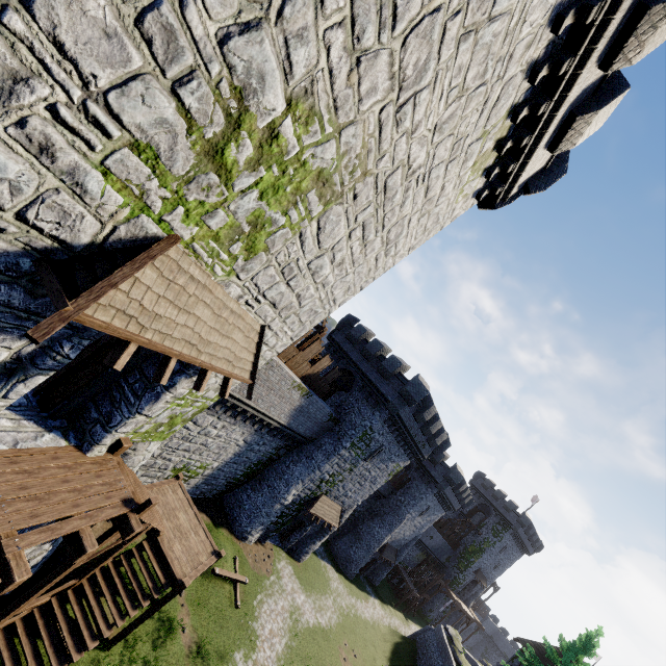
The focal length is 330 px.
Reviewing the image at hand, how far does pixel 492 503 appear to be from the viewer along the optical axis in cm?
5888

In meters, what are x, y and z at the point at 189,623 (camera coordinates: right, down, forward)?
(-6.53, 13.27, 15.20)

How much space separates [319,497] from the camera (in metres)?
26.2

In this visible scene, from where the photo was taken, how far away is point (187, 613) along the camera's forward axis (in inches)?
610

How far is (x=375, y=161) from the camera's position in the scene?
6.34m

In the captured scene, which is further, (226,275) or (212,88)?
(226,275)

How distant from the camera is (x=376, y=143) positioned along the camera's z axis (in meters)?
5.94

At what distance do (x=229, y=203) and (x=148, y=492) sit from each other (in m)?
12.7

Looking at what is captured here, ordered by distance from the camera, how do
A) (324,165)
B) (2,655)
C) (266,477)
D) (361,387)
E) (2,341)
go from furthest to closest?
(361,387) → (266,477) → (2,655) → (324,165) → (2,341)

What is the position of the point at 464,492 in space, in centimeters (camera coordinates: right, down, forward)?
(1620, 1965, 4097)

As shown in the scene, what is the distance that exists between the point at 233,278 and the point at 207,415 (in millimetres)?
11886

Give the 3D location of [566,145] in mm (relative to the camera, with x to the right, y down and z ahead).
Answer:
(7131, -5733, 10164)

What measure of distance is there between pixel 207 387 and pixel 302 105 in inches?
303

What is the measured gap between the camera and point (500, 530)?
55.8 meters

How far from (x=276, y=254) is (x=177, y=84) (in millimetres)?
3473

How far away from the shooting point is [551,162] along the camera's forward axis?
11.9 m

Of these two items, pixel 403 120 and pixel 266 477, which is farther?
pixel 266 477

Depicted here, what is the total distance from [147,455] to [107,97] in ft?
34.7

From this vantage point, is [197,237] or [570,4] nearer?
[197,237]

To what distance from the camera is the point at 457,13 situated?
190 inches

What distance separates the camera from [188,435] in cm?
1650

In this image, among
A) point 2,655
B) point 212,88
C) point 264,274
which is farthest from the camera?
point 2,655

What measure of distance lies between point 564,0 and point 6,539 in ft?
43.6
